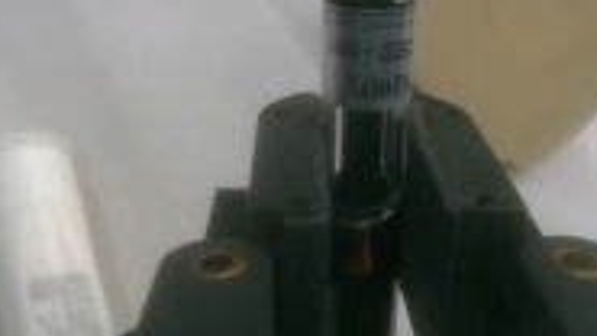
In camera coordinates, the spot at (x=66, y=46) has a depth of 22 centimeters.
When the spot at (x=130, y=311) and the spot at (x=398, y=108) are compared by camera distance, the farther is the spot at (x=130, y=311).
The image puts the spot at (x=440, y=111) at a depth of 10 centimeters.
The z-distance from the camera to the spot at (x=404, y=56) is 9 centimeters.
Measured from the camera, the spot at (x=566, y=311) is 6 centimeters away.
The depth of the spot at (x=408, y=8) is 9 centimeters.
